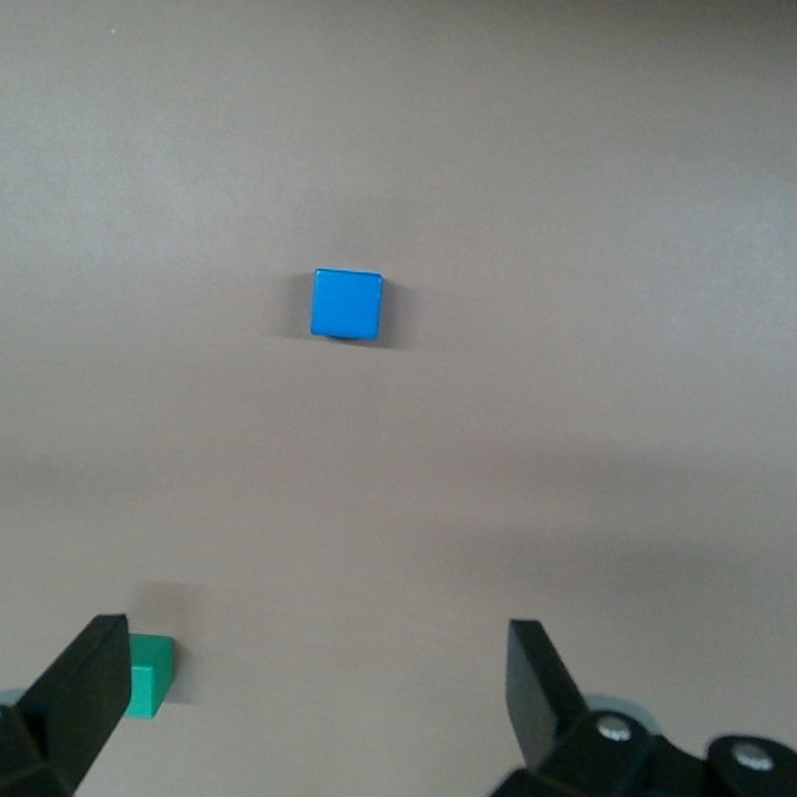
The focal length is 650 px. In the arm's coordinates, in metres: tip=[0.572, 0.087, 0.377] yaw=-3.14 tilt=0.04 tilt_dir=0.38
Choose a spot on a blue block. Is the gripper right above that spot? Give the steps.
Blue block: pixel (347, 298)
Going straight down, the gripper lands at: (369, 412)
Error right in the picture ≈ -0.014 m
Error up in the picture ≈ 0.093 m
Picture right, in the arm's axes = (cos(yaw), sin(yaw)) = (cos(-3.14), sin(-3.14)) = (-1.000, -0.002)
Picture up, in the arm's axes = (-sin(yaw), cos(yaw)) = (0.002, -1.000)
Move = error right × picture right + error up × picture up = -0.014 × (-1.000, -0.002) + 0.093 × (0.002, -1.000) = (0.014, -0.093) m
Target = tip + move = (0.572, 0.087) + (0.014, -0.093) = (0.586, -0.006) m
Length of the move = √(0.014² + (-0.093)²) = 0.094 m
Lined up (within 0.02 m)? 0.094 ≥ 0.02, so no
